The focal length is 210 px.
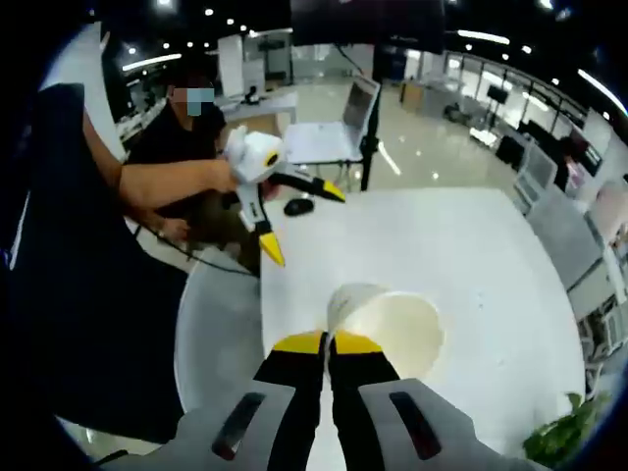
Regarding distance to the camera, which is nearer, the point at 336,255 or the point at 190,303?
the point at 190,303

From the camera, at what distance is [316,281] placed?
50.7 centimetres

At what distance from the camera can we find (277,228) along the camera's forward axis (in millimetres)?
617

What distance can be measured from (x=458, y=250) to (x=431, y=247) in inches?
4.17

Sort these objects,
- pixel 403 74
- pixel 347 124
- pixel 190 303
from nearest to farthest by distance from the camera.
pixel 190 303 → pixel 347 124 → pixel 403 74

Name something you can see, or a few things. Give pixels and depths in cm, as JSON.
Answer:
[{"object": "paper cup", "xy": [390, 326], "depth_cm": 9.7}, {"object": "table", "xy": [471, 245], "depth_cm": 57.5}]

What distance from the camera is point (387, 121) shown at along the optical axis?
3558 millimetres

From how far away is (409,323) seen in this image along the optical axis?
0.097 meters

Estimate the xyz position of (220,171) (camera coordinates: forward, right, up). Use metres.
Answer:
(0.295, -0.168, 0.110)

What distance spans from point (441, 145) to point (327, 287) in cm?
371.8

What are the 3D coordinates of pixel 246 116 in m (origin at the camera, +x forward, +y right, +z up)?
(1.470, -0.662, 1.051)

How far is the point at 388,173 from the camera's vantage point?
2361mm

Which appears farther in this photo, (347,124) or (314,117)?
(314,117)

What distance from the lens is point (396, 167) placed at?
2.463 m

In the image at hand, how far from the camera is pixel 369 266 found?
53.4cm

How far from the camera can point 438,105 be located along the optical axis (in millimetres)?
3688

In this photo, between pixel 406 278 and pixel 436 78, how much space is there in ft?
18.132

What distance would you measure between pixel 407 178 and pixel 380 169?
14.10 inches
